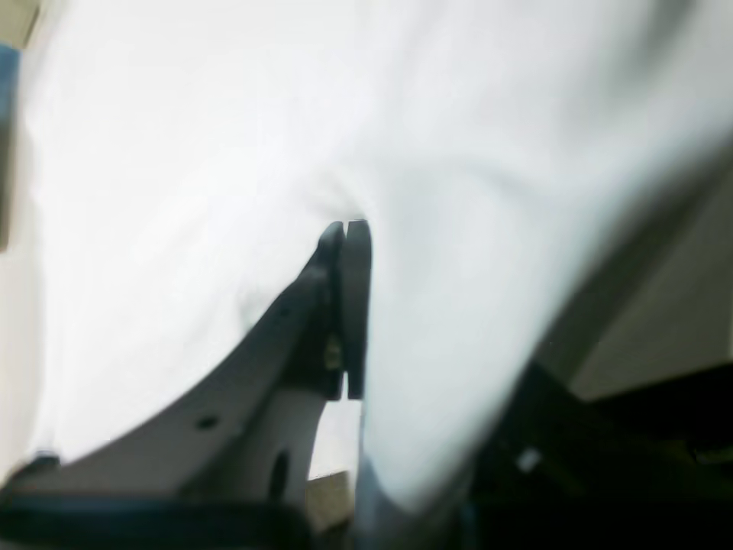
Between the surface at [599, 389] and the surface at [676, 202], the distance is 2.1 in.
Measured from the camera, the surface at [727, 315] is 3.6 in away.
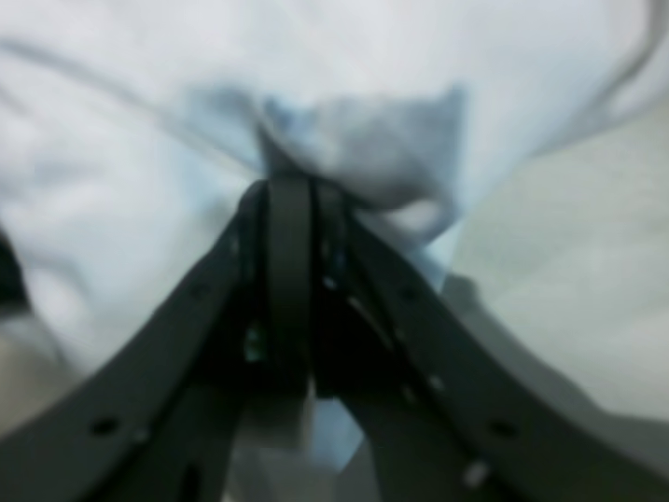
Between the surface at [538, 370] and the surface at [29, 383], the distance is 7.1 in.
Measured from the camera, the surface at [464, 244] is 5.2 in away.
